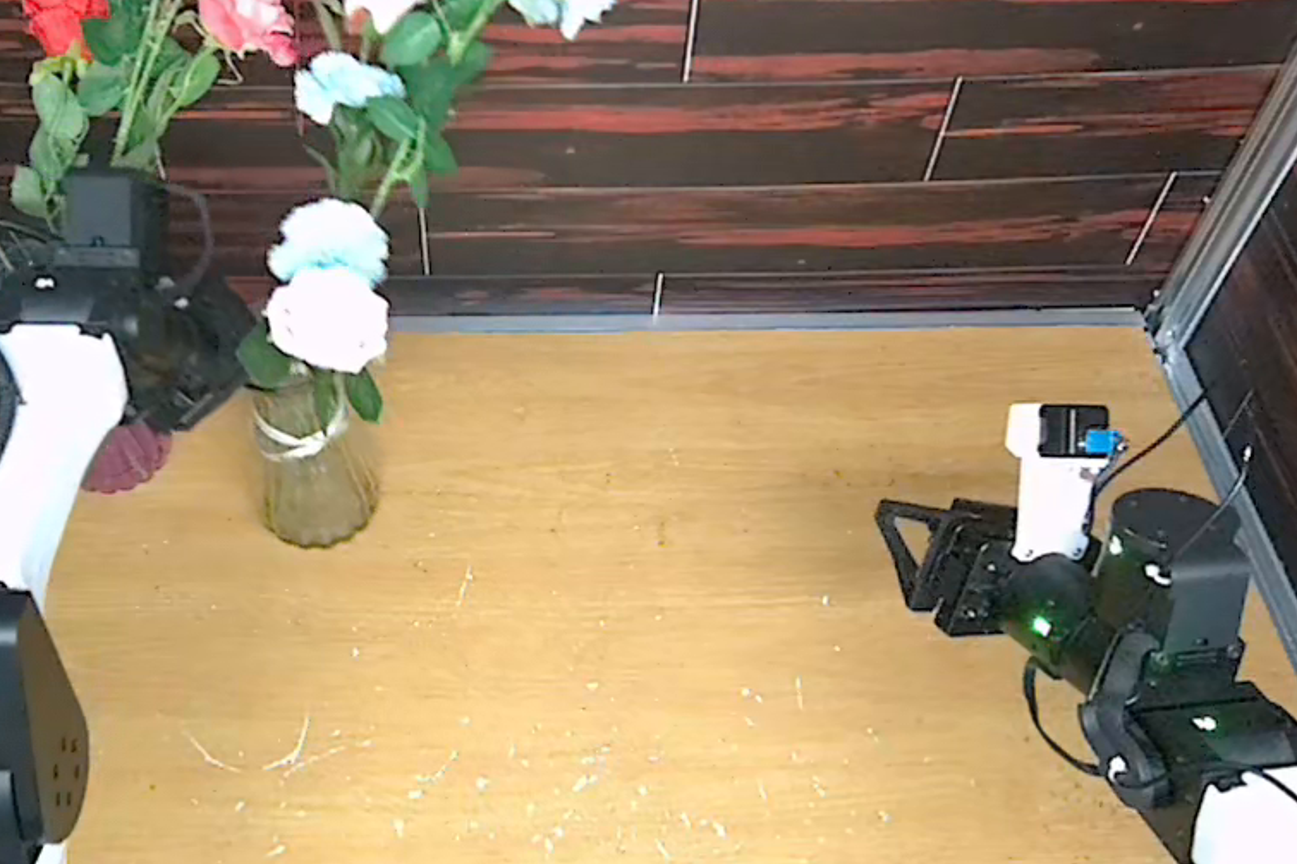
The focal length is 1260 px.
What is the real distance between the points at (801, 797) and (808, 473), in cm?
30.6
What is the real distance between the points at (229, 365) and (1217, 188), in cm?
89.0
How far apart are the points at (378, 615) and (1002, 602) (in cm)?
49.1
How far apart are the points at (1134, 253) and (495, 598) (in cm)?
70.3
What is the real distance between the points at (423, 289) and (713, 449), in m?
0.32
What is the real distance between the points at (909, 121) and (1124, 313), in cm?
35.7
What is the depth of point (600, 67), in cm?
101.6
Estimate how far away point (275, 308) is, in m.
0.67
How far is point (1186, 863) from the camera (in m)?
0.60
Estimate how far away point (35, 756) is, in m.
0.52
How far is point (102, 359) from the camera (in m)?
0.64
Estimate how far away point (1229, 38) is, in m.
1.02
